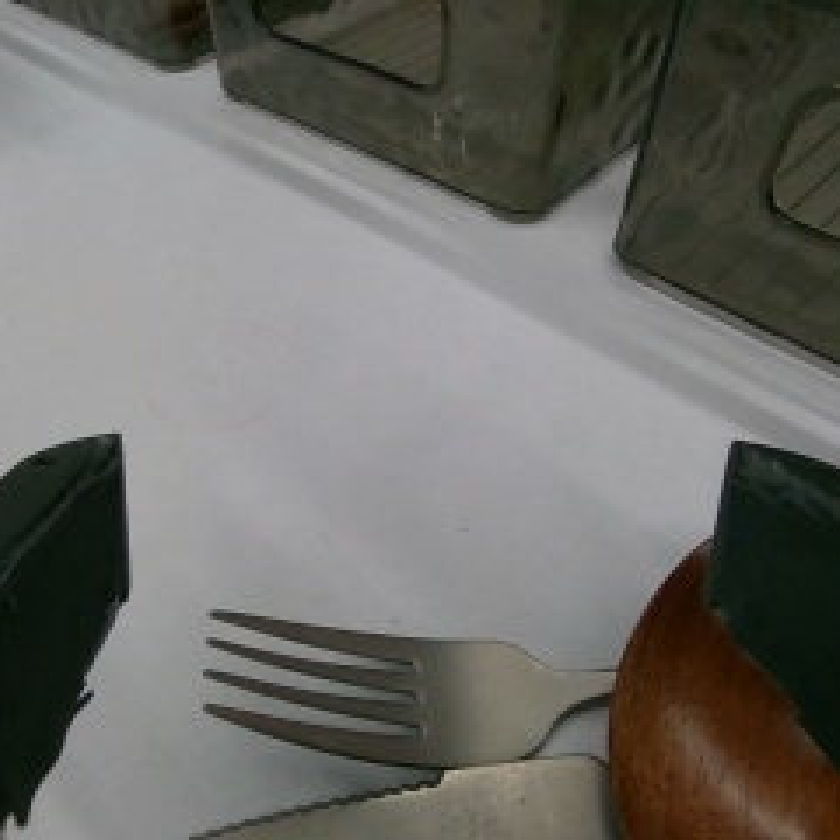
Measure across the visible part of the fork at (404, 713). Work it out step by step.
Physical span ≈ 2.2 cm
Endpoints: (399, 765), (413, 639)
Span in pixels = √((413 − 399)² + (765 − 639)²) = 127 px
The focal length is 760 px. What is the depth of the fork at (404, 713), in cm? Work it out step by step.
Depth = focal length × physical span ÷ span in pixels = 760 × 2.2 ÷ 127 = 13.2 cm
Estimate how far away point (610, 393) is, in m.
0.18
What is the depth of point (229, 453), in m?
0.18
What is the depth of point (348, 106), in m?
0.25
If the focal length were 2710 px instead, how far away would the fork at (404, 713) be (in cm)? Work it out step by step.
Depth = focal length × physical span ÷ span in pixels = 2710 × 2.2 ÷ 127 = 46.9 cm
